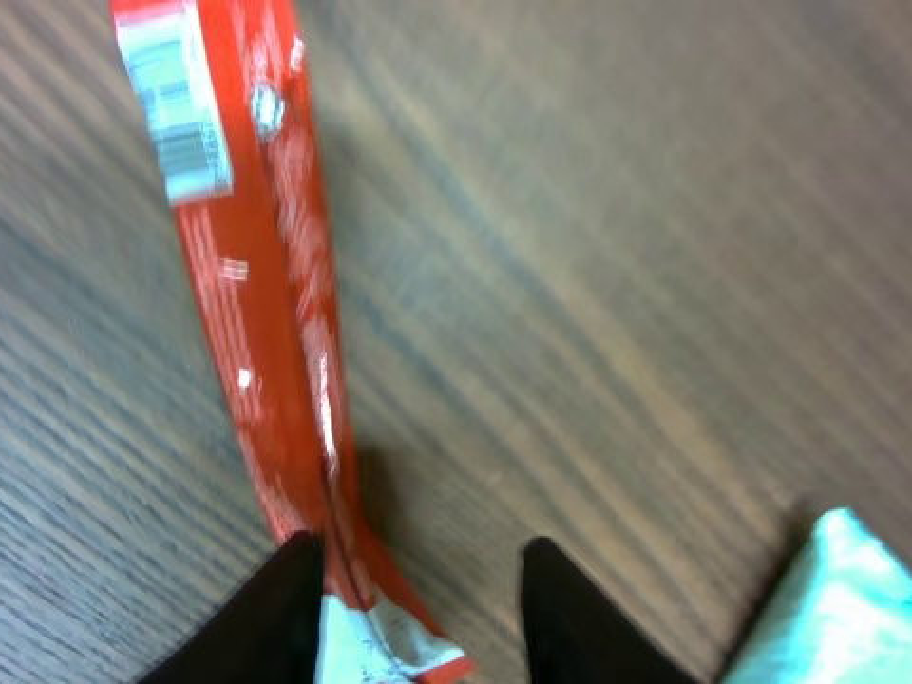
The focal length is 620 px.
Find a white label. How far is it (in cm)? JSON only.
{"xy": [160, 40], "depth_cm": 10.9}
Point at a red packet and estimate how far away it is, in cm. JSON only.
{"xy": [211, 50], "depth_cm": 10.9}
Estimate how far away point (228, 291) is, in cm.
11.3
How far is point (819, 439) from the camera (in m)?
0.16
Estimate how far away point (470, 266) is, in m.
0.14
